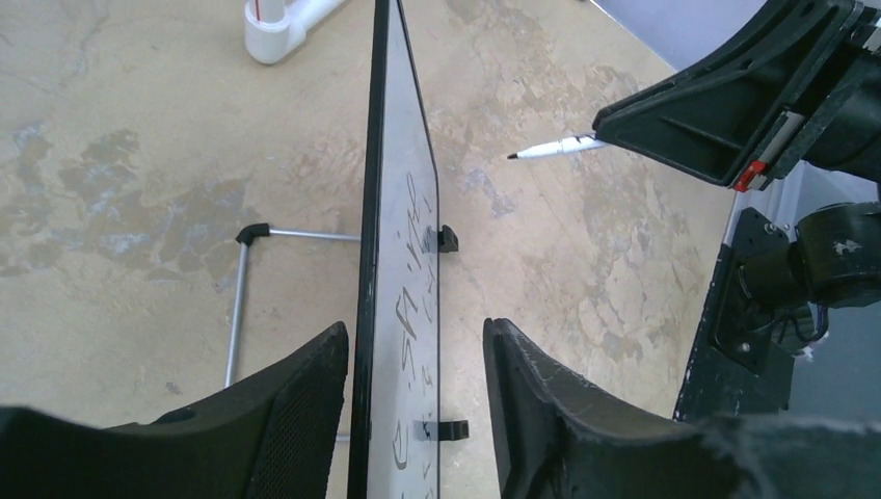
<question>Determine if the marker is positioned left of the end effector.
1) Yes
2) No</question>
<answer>2)</answer>
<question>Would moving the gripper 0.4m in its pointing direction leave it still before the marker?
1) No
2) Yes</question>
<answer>1)</answer>
